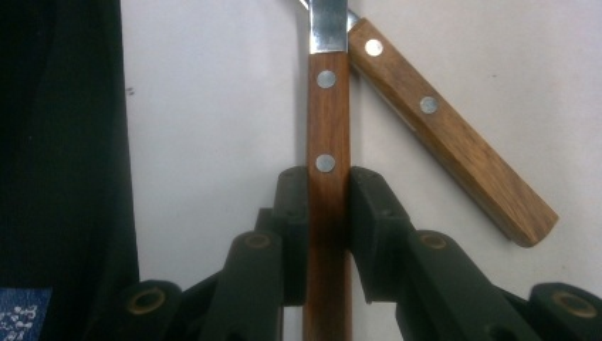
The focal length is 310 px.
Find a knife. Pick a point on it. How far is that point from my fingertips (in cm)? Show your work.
Where the fingertips would meet: at (324, 188), depth ≈ 11.2 cm
Knife: at (327, 142), depth ≈ 8.7 cm
Forward = object depth − fingertip depth = 8.7 − 11.2 = -2.5 cm
Right of the fingertips ≈ -0.1 cm
Down from the fingertips ≈ -1.4 cm
Total distance = √(forward² + right² + down²) = √((-2.5)² + (-0.1)² + (-1.4)²) = 2.9 cm
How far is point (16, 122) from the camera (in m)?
0.109
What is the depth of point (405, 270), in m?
0.067
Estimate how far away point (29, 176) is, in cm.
10.8
